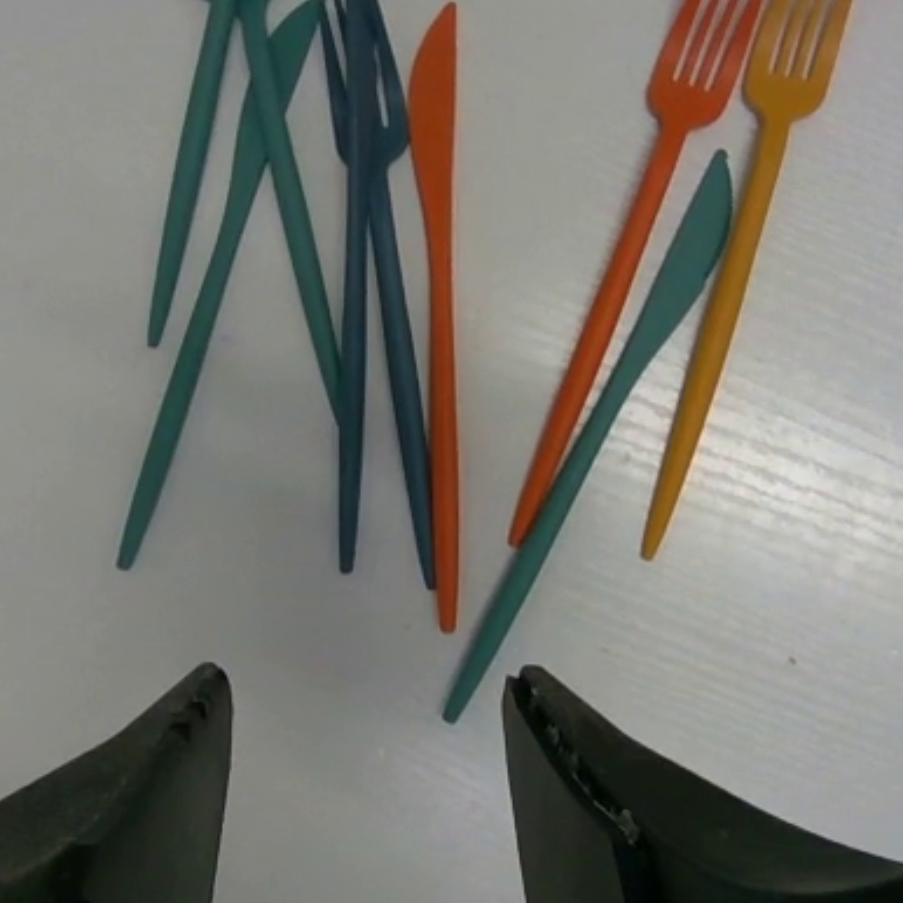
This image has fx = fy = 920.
If you scatter-plot the objects' pixel coordinates on matplotlib's default y-up axes without inverting them, which of the orange fork at column 630, row 251 or the teal knife at column 602, row 429 is plotted higher?
The teal knife
In the camera image, which way should you move to go from the orange knife at column 436, row 277 toward the teal knife at column 602, row 429, left or right?
Right
To grab the teal knife at column 602, row 429, should the operator jog the gripper to the right or left, as seen in the camera image?
Right
If the orange fork at column 630, row 251 were spun around to face directly toward the orange knife at column 436, row 277, which side of the picture would it be facing, right or left?
Left
A horizontal line sweeps down the photo from the top edge. Which of the yellow fork at column 735, row 277 or the teal knife at column 602, row 429 does it touch first?
The yellow fork
